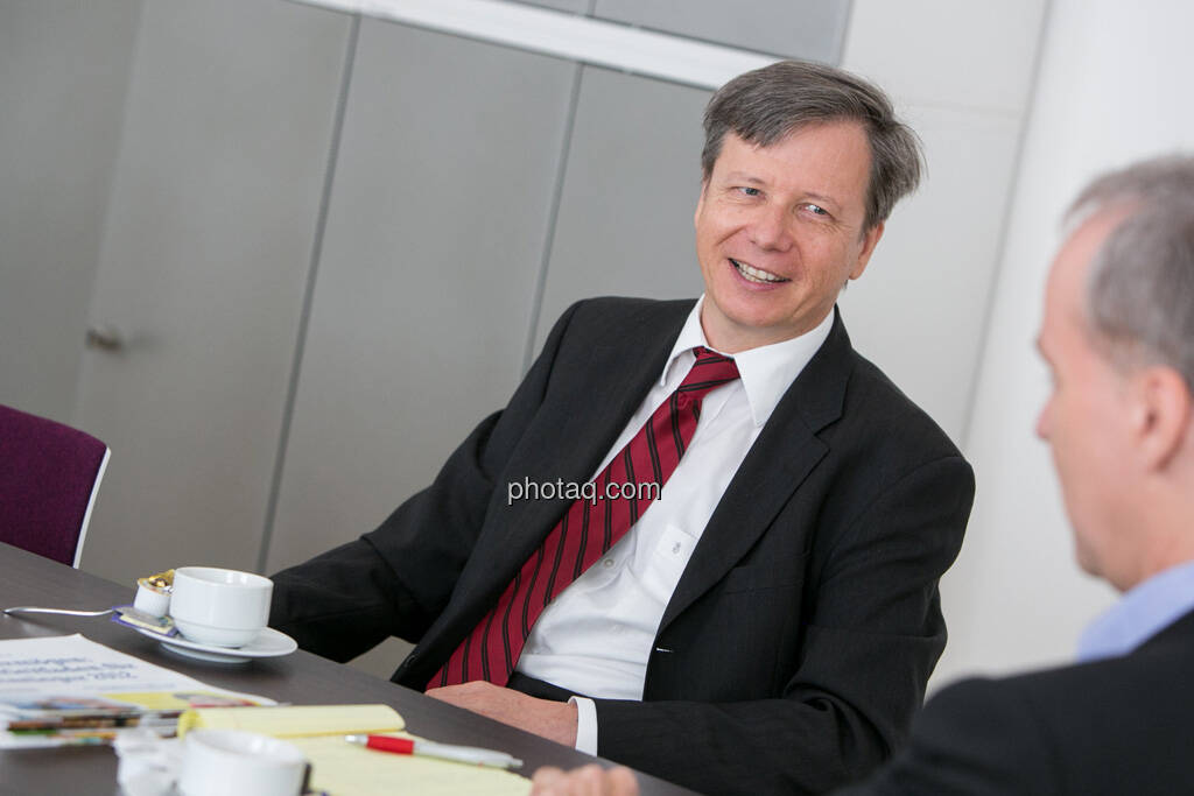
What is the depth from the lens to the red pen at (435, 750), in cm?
228.7
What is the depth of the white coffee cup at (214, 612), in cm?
245.1
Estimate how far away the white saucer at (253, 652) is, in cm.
244.7
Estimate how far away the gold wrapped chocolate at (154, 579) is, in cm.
252.2
